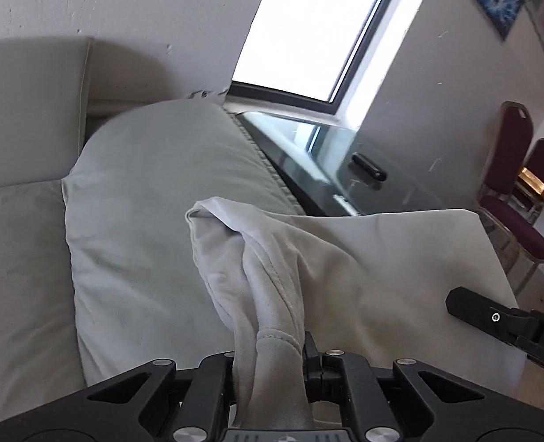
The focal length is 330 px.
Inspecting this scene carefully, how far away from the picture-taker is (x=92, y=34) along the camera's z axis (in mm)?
483

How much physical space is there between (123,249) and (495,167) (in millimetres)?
1347

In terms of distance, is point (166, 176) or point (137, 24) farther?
point (137, 24)

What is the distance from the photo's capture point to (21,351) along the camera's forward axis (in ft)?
0.725

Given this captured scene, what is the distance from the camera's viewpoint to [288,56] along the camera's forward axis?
31.04 inches

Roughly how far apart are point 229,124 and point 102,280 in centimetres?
35.4

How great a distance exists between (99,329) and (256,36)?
71.0 centimetres

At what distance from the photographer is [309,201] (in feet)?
2.017

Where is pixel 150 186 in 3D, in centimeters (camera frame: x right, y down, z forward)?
(-14.8, -4.4, 37.9)

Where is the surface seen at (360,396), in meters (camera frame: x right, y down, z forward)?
(0.021, 0.042, 0.069)

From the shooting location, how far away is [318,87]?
2.958 feet

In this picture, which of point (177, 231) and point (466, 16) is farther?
point (466, 16)

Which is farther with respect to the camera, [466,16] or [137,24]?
[466,16]

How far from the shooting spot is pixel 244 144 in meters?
0.512

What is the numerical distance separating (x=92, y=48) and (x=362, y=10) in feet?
2.289

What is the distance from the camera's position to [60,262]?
1.098 ft

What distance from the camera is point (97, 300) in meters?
0.289
